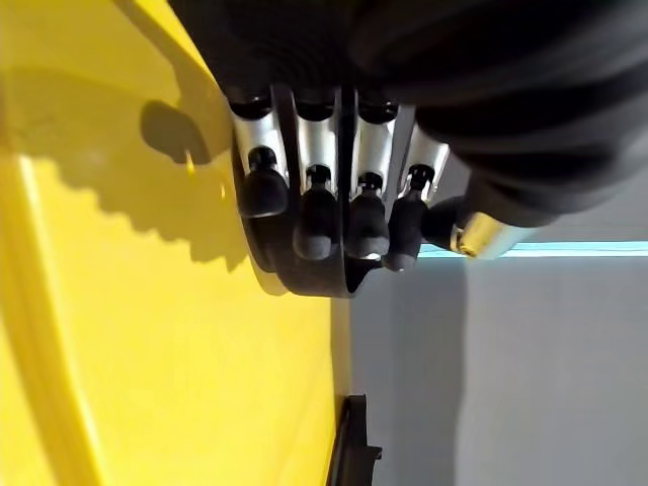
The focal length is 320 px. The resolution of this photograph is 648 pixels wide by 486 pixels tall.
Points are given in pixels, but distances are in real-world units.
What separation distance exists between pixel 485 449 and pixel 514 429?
8.4 centimetres

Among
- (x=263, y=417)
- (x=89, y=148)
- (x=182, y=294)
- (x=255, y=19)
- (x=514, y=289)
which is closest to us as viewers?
(x=255, y=19)

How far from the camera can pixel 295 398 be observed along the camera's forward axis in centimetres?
24.5

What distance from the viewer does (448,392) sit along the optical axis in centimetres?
76.1

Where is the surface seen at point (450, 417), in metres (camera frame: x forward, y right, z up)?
(0.768, 0.290, -0.382)

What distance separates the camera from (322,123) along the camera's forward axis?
0.096m

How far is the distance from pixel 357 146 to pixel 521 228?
56 millimetres

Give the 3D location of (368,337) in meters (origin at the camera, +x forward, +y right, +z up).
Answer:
(0.781, 0.093, -0.191)

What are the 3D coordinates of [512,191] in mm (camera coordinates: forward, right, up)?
(70, 41, 15)

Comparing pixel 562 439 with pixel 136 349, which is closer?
pixel 136 349

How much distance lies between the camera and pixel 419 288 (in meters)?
0.733

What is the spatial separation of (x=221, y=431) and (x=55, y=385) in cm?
8.6

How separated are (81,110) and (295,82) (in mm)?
54

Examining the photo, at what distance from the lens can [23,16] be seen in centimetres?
6.5

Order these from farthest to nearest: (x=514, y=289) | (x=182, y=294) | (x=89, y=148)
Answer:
(x=514, y=289)
(x=182, y=294)
(x=89, y=148)

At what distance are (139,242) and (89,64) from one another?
0.158ft

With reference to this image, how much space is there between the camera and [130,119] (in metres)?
0.094

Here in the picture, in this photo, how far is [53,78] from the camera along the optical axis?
0.072 meters

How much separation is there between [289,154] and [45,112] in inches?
2.76

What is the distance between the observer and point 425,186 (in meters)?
0.120

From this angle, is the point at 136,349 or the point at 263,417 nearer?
the point at 136,349

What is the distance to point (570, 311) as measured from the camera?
26.58 inches

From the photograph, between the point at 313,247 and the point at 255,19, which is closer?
the point at 255,19
